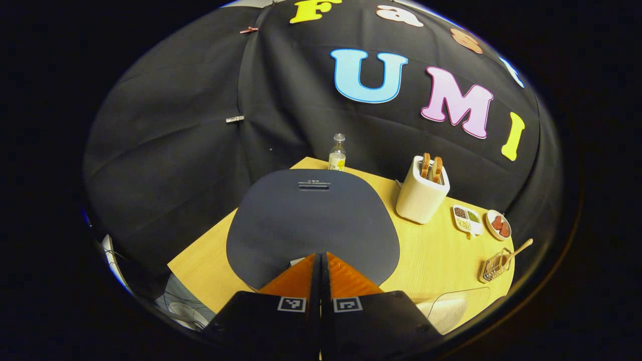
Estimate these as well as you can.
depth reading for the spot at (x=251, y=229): 6.9 inches
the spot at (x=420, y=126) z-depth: 22.5 inches
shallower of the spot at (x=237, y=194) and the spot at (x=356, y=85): The spot at (x=356, y=85)
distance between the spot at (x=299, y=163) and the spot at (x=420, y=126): 23.7 inches
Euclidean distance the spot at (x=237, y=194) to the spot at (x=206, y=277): 28.9 inches
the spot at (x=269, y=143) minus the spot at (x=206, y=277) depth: 23.9 inches
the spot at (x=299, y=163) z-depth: 30.8 inches
